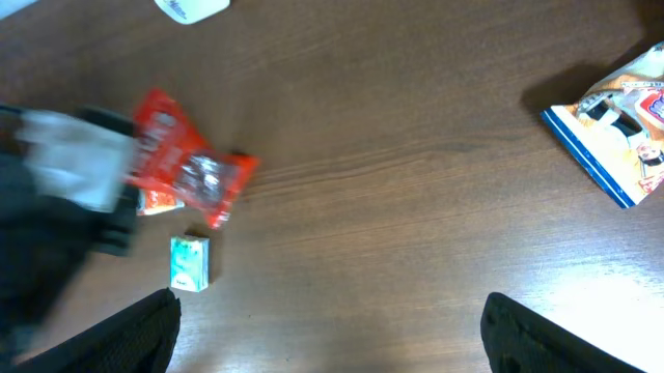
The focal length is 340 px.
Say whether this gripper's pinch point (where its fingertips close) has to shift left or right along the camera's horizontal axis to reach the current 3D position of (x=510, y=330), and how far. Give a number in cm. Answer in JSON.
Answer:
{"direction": "right", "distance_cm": 4.4}

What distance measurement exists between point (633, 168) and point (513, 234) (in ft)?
0.425

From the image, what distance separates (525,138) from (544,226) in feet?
0.337

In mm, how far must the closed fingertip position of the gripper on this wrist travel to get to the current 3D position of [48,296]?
222

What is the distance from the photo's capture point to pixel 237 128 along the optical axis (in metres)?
0.481

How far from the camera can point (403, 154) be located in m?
0.419

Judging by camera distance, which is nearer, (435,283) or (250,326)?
(435,283)

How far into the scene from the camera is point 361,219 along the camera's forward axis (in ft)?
1.433

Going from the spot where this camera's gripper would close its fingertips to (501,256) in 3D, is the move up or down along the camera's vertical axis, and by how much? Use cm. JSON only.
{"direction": "down", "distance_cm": 4.8}

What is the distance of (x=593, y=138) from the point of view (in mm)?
335

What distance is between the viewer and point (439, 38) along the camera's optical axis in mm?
403

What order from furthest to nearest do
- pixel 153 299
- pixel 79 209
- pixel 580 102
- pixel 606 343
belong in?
pixel 606 343 > pixel 580 102 > pixel 79 209 > pixel 153 299

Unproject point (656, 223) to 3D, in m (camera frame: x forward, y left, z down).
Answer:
(0.352, -0.345, 0.039)

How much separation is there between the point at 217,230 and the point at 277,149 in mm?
152

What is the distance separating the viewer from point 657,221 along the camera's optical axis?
0.352m

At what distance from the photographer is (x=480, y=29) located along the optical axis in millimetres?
390

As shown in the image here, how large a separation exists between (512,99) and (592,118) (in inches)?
3.23

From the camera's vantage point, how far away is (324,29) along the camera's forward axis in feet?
1.448

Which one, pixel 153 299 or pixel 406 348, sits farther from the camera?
pixel 406 348

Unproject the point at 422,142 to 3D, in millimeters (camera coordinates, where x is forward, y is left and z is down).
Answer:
(413, -115, -53)

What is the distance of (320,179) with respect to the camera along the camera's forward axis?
0.450 meters

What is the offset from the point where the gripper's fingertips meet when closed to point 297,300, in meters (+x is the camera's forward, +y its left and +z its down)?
(0.370, 0.044, 0.125)

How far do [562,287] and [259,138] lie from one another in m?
0.415

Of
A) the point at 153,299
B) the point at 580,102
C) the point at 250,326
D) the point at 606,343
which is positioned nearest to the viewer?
the point at 153,299

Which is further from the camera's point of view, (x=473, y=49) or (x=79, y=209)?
(x=473, y=49)

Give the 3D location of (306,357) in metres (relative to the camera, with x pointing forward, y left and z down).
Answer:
(0.464, 0.031, 0.239)

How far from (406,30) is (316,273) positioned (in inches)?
13.07
